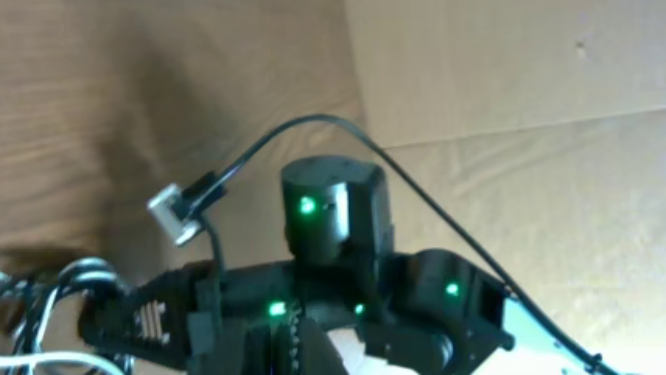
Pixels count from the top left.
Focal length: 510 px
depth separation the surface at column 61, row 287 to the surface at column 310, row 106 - 42.9 centimeters
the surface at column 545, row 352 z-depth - 33.6 centimeters
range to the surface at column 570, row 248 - 91.8 centimeters
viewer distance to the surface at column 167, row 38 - 46.4 centimeters
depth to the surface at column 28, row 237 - 31.7 centimeters
